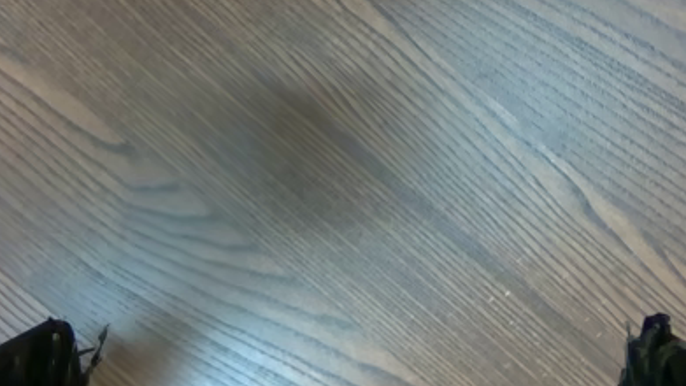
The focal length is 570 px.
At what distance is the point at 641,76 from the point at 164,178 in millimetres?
299

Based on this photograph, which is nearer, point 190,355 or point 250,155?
point 250,155

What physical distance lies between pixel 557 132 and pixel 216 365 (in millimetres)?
262

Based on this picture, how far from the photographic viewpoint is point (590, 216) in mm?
350

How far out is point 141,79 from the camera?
34.9cm

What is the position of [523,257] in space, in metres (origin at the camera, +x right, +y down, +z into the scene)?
(0.113, 0.040, 0.357)

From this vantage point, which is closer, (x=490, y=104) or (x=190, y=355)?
(x=490, y=104)

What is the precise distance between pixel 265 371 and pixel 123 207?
139 millimetres

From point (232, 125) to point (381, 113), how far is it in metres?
0.092

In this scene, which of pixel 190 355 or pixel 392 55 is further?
pixel 190 355

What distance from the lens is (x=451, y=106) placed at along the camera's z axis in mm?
343

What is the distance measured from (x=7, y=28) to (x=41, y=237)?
13.2 centimetres

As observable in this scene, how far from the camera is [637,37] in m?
0.330

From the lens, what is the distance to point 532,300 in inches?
14.25

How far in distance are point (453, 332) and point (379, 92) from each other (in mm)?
160

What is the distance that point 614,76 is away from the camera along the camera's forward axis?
1.098 feet

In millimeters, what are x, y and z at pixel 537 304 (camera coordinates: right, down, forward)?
(124, 70, 362)

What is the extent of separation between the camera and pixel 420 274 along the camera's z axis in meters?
0.363

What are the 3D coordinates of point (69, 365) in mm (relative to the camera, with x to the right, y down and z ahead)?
(-45, 29, 98)

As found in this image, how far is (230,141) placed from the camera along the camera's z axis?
353 millimetres

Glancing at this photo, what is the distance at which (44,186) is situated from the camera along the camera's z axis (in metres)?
0.365
